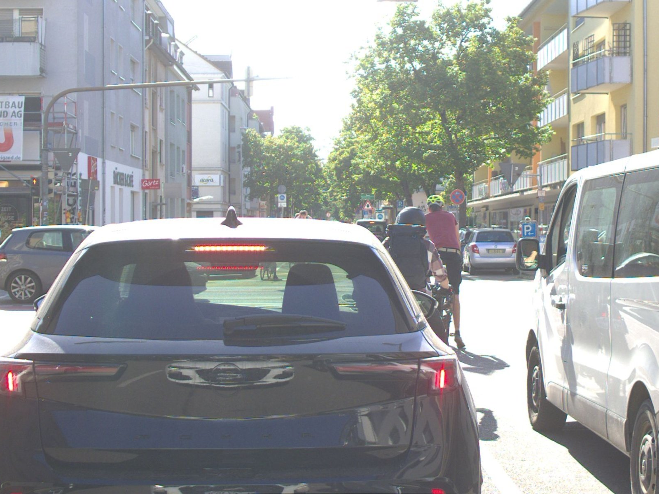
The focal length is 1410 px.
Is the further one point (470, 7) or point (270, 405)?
point (470, 7)

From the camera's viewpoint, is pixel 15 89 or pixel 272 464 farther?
pixel 15 89

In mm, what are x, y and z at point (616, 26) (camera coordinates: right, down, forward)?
(10637, -8087, 52198)

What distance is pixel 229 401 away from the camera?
14.7ft

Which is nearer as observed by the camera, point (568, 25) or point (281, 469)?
point (281, 469)

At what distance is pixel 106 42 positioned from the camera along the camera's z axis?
4988 cm

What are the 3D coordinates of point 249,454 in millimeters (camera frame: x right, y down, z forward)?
(-255, 659, 4517)

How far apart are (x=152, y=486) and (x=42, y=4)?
4410cm

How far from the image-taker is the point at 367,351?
4.62 meters

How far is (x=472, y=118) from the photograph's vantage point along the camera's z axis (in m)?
55.3

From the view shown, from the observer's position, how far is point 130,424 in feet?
15.2

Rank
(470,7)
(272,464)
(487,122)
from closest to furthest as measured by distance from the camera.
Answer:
(272,464)
(487,122)
(470,7)

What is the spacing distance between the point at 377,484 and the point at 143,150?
55.0 m

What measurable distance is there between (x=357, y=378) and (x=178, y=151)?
69.4m

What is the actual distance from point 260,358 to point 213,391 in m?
0.20

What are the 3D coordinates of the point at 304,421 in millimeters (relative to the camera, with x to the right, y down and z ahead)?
(-82, 555, 4520)

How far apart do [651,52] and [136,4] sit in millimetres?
21561

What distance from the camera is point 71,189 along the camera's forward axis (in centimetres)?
4456

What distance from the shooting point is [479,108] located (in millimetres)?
52076

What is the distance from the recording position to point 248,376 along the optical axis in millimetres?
4554

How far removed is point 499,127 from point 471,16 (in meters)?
5.76

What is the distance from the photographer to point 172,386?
4.56 m

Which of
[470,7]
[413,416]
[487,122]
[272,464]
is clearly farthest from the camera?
[470,7]
